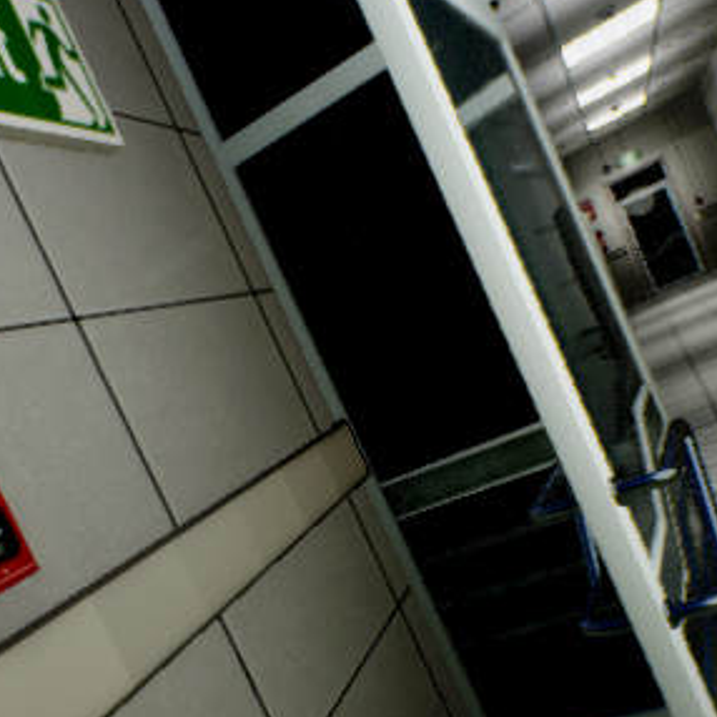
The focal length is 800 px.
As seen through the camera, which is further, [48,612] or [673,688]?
[673,688]

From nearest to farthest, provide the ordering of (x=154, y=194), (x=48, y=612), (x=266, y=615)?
(x=48, y=612) < (x=266, y=615) < (x=154, y=194)

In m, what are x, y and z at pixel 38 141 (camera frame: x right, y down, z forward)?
(-0.64, -0.42, 1.61)

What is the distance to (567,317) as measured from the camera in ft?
5.32

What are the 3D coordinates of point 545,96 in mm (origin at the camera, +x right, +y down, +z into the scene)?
(2202, -3076, 10569)

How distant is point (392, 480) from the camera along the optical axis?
238cm

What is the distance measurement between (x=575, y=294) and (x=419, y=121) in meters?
0.66

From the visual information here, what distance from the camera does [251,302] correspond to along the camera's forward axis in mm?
2224

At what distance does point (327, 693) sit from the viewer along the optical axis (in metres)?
1.71

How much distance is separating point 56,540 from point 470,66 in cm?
122

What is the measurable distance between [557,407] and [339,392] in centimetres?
119

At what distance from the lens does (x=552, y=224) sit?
1.87m

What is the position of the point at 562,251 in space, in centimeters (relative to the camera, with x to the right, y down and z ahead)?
(44, -22, 185)

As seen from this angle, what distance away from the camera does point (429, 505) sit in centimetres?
235

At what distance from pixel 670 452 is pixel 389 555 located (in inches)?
46.0

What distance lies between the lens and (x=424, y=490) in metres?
2.35

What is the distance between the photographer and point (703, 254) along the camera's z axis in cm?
1705

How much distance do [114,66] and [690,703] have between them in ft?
6.21

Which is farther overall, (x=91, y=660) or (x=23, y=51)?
(x=23, y=51)

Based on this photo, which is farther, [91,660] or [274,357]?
[274,357]

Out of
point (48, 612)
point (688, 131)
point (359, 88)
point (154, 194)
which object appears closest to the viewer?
point (48, 612)

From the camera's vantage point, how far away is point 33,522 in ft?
3.84

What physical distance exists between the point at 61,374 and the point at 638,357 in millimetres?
1438
